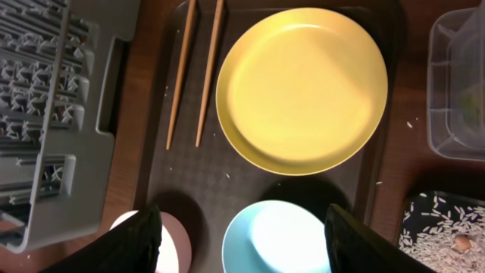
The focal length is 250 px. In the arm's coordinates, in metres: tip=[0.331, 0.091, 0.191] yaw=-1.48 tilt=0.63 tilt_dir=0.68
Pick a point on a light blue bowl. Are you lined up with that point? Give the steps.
Light blue bowl: at (268, 242)
Going straight down, the gripper lands at: (306, 181)
Offset right in the picture ≈ -0.043 m
Offset up in the picture ≈ -0.072 m
Picture right, in the arm's axes = (cos(yaw), sin(yaw)) = (cos(-1.48), sin(-1.48)) = (0.091, -0.996)
Picture up, in the arm's axes = (-sin(yaw), cos(yaw)) = (0.996, 0.091)
Move = offset right × picture right + offset up × picture up = -0.043 × (0.091, -0.996) + (-0.072) × (0.996, 0.091) = (-0.076, 0.036) m
Target = tip + move = (0.331, 0.091) + (-0.076, 0.036) = (0.255, 0.127) m
Length of the move = √((-0.076)² + 0.036²) = 0.084 m
Lined up (within 0.02 m)? 0.084 ≥ 0.02, so no
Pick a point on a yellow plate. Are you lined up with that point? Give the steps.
Yellow plate: at (301, 91)
Going straight down, the gripper lands at: (306, 181)
Offset right in the picture ≈ -0.003 m
Offset up in the picture ≈ 0.102 m
Picture right, in the arm's axes = (cos(yaw), sin(yaw)) = (cos(-1.48), sin(-1.48)) = (0.091, -0.996)
Picture up, in the arm's axes = (-sin(yaw), cos(yaw)) = (0.996, 0.091)
Move = offset right × picture right + offset up × picture up = -0.003 × (0.091, -0.996) + 0.102 × (0.996, 0.091) = (0.101, 0.012) m
Target = tip + move = (0.331, 0.091) + (0.101, 0.012) = (0.432, 0.103) m
Length of the move = √(0.101² + 0.012²) = 0.102 m
Lined up (within 0.02 m)? 0.102 ≥ 0.02, so no
